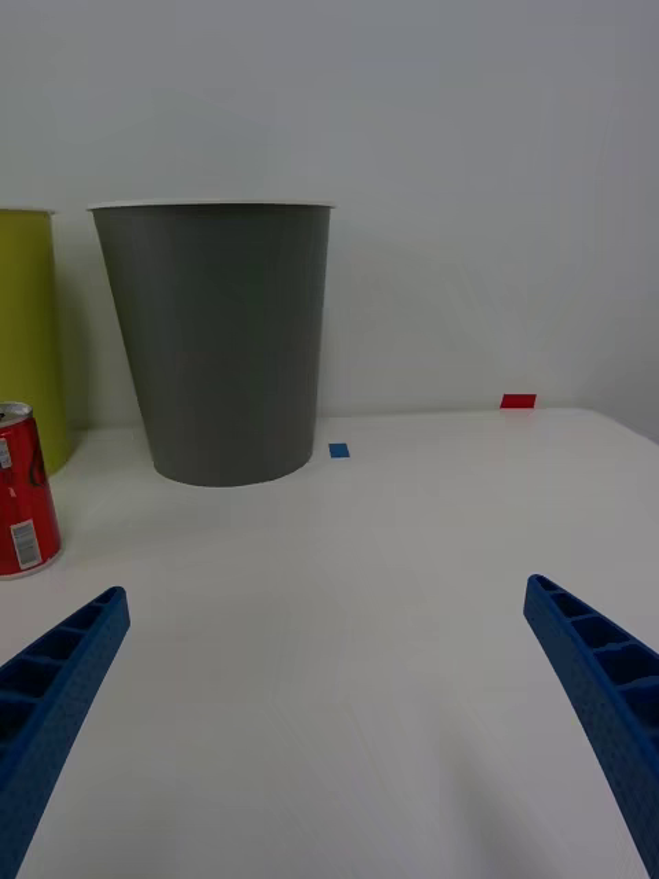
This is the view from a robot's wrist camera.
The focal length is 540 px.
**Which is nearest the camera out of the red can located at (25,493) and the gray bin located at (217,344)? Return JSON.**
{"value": "red can"}

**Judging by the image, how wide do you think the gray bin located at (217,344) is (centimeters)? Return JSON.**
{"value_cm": 16.7}

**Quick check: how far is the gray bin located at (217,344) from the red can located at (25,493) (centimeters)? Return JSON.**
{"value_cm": 17.1}

